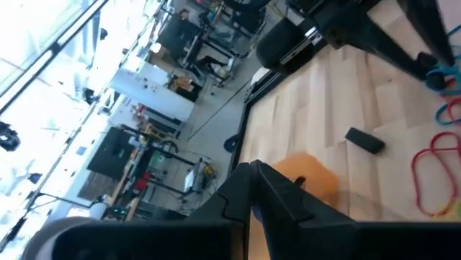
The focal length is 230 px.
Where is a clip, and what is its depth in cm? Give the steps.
Position in the image: (364, 139)
Edges: (347, 132), (383, 150)
Apparent size = √((383 - 347)² + (150 - 132)²) = 40 px
Real size ≈ 5.3 cm
Distance from the camera = focal length × real size / apparent size = 230 × 5.3 / 40 = 30.5 cm
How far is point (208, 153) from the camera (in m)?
3.68
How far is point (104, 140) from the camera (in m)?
3.11
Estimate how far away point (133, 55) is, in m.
4.35
